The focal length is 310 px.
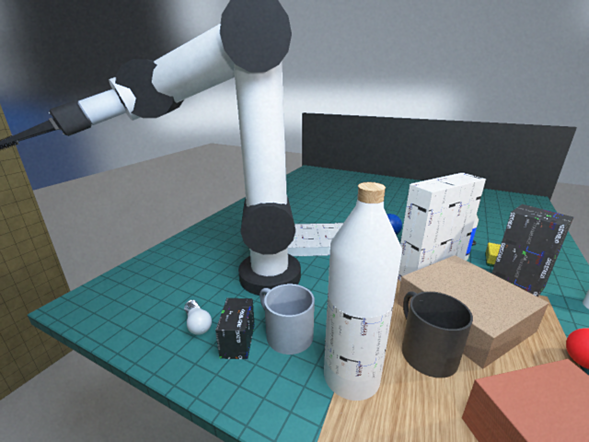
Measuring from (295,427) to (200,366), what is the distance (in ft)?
0.605

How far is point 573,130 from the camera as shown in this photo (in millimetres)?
1100

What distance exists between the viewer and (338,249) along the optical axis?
379 millimetres

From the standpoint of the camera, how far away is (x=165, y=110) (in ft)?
2.057

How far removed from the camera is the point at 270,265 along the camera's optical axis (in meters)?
0.669

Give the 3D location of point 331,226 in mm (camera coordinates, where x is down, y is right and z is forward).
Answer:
(15, 110, 924)

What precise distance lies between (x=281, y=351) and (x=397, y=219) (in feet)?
1.702

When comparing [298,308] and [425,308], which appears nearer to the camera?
[425,308]

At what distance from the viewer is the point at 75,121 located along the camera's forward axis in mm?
582

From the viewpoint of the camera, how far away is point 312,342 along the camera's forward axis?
55.7 centimetres

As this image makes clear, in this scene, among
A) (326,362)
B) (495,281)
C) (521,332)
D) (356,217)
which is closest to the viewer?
(356,217)

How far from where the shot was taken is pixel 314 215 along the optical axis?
1.059m

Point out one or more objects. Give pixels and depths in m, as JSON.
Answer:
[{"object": "box", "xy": [531, 247], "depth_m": 0.635}, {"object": "mug", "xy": [432, 341], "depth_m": 0.465}, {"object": "bottle", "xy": [361, 296], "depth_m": 0.378}, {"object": "bulb", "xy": [197, 319], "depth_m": 0.554}]

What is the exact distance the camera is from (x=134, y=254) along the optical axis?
7.989 feet

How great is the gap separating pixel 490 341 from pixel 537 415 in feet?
0.432

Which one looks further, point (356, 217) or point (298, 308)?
point (298, 308)

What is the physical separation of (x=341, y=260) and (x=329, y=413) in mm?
232

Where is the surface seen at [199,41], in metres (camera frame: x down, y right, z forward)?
(-0.306, -0.163, 0.537)
